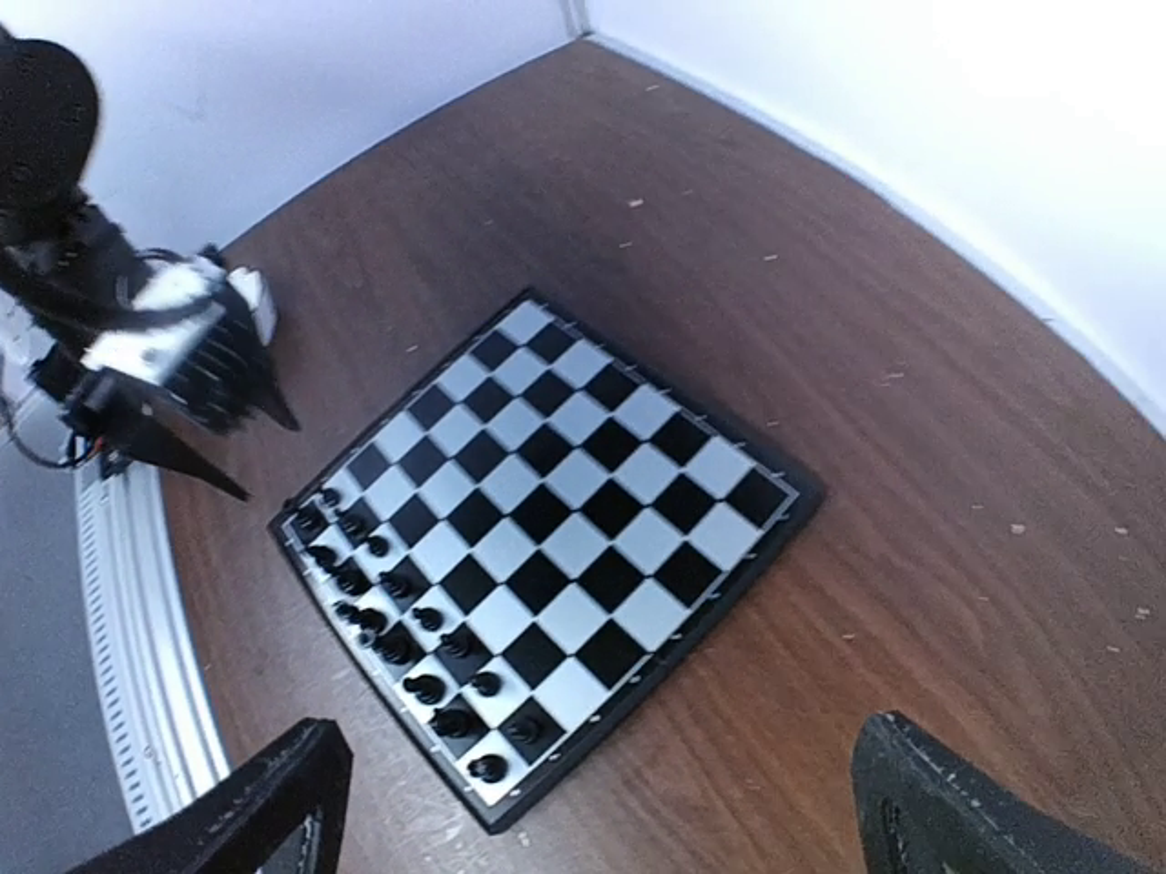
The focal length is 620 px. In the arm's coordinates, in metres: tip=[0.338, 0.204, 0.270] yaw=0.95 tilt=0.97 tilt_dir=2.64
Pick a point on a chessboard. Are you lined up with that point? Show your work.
Chessboard: pixel (536, 532)
Where the gripper would land if lowered straight down: (682, 766)
Error right in the image ≈ -0.081 m
Error up in the image ≈ 0.145 m
Image right, in the arm's axes = (cos(yaw), sin(yaw)) = (cos(0.95), sin(0.95)) = (0.582, 0.813)
Image up, in the arm's axes = (-sin(yaw), cos(yaw)) = (-0.813, 0.582)
Move = error right × image right + error up × image up = -0.081 × (0.582, 0.813) + 0.145 × (-0.813, 0.582) = (-0.165, 0.019) m
Target = tip + move = (0.338, 0.204) + (-0.165, 0.019) = (0.173, 0.223) m
Length of the move = √((-0.165)² + 0.019²) = 0.166 m
Lined up (within 0.02 m)? 0.166 ≥ 0.02, so no
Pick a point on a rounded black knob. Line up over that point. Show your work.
Rounded black knob: pixel (487, 769)
Where the gripper would land if lowered straight down: (682, 766)
Error right in the image ≈ -0.106 m
Error up in the image ≈ -0.001 m
Image right, in the arm's axes = (cos(yaw), sin(yaw)) = (cos(0.95), sin(0.95)) = (0.582, 0.813)
Image up, in the arm's axes = (-sin(yaw), cos(yaw)) = (-0.813, 0.582)
Move = error right × image right + error up × image up = -0.106 × (0.582, 0.813) + (-0.001) × (-0.813, 0.582) = (-0.061, -0.087) m
Target = tip + move = (0.338, 0.204) + (-0.061, -0.087) = (0.277, 0.117) m
Length of the move = √((-0.061)² + (-0.087)²) = 0.106 m
Lined up to begin with (within 0.02 m)? 0.106 ≥ 0.02, so no
